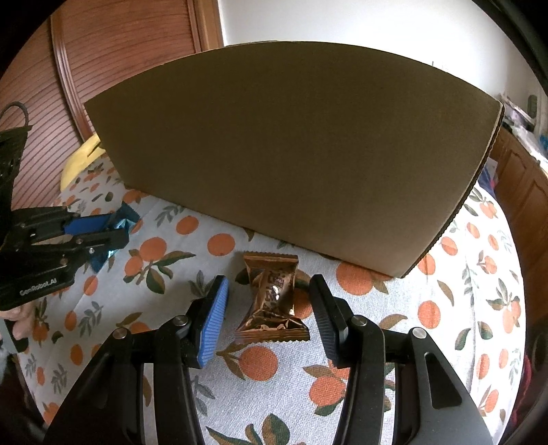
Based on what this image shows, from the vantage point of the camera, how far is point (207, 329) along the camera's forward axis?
7.5 cm

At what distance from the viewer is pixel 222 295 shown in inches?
4.11

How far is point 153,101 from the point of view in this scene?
9.3cm

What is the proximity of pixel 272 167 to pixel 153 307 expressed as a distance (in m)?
0.118

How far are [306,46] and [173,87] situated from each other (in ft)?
0.224

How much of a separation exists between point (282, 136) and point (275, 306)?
0.269 ft

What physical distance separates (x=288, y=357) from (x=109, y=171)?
0.345 m

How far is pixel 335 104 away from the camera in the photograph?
0.205 ft

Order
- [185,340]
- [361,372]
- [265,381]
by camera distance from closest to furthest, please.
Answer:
[361,372], [185,340], [265,381]

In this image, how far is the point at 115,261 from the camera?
147mm

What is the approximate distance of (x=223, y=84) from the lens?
7.2 centimetres

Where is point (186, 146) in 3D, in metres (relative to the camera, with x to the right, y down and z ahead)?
(-0.049, -0.048, 0.113)

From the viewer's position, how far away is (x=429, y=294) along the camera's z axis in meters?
0.109

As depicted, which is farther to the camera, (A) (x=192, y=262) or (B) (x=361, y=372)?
(A) (x=192, y=262)

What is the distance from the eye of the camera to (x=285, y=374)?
9.3 centimetres

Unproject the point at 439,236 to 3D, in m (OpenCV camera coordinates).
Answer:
(0.086, 0.005, 0.080)

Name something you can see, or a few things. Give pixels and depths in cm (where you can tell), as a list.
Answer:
- wooden shutter door (102,51)
- box (291,153): 8.8 cm
- wooden cabinet (527,191)
- brown foil snack packet (272,297): 10.7 cm

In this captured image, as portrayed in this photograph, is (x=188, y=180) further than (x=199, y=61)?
Yes
